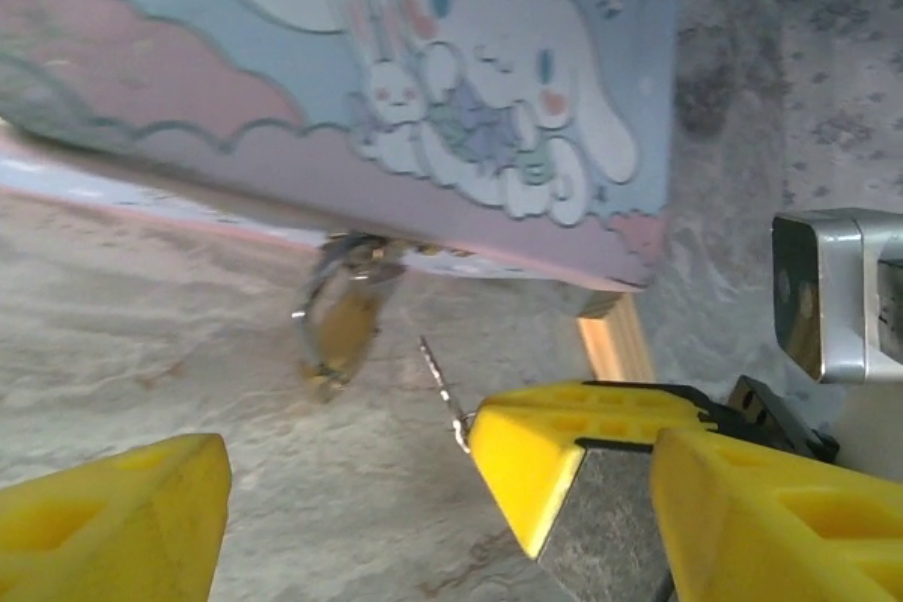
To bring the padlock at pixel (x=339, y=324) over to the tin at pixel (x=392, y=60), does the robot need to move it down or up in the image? up
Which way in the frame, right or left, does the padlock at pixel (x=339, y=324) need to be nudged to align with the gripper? right
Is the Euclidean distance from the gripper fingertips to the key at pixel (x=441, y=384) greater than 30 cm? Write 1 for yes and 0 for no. 0
